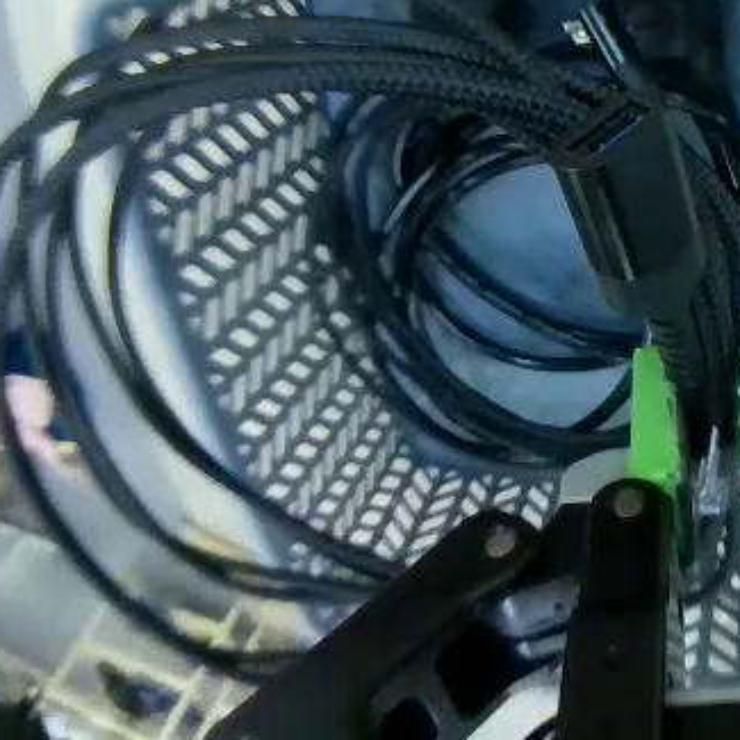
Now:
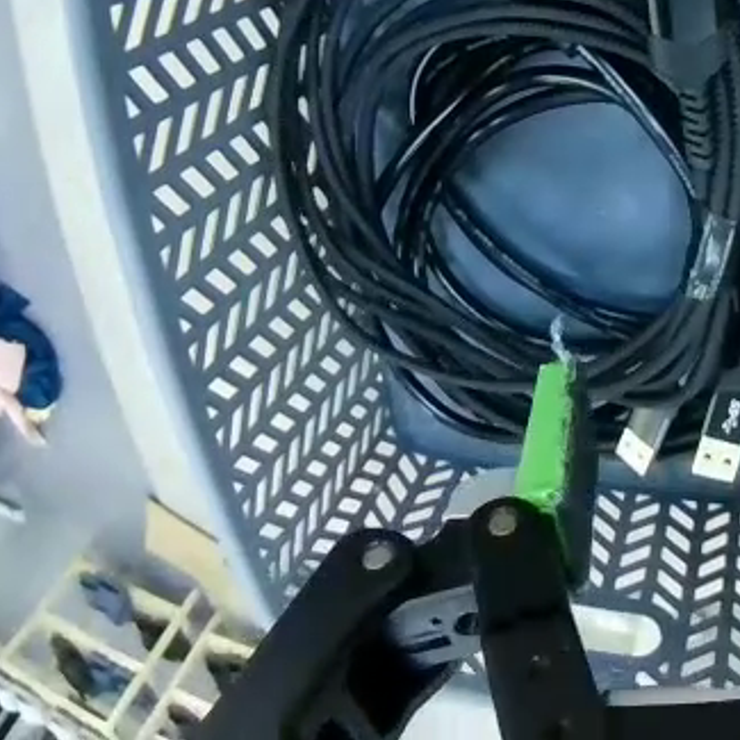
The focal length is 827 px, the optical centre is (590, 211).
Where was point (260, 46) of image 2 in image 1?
[260, 133]
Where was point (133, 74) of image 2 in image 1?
[155, 176]
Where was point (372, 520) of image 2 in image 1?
[391, 529]
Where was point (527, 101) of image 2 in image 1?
[495, 163]
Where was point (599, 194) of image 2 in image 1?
[566, 233]
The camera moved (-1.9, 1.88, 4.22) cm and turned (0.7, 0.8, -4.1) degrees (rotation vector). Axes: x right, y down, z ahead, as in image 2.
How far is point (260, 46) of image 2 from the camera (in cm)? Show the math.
Same point in image 1: (260, 133)
Lens distortion: too large to triangulate
Estimated depth ≈ 25.4 cm
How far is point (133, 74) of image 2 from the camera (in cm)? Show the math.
Same point in image 1: (155, 176)
Lens distortion: too large to triangulate
Estimated depth ≈ 19.9 cm
